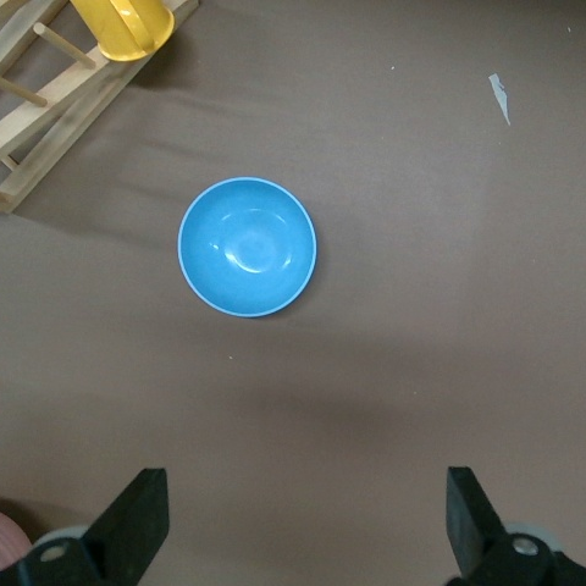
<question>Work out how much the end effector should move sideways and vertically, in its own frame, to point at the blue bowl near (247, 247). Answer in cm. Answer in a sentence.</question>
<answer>The gripper should go 8.7 centimeters left and 8.6 centimeters up.</answer>
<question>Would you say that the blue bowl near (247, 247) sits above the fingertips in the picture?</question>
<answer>Yes.</answer>
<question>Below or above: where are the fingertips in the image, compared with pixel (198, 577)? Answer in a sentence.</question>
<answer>In the image, the fingertips are above pixel (198, 577).</answer>
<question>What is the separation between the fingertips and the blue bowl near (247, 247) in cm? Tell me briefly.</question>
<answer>Estimated at 36.5 centimeters.</answer>
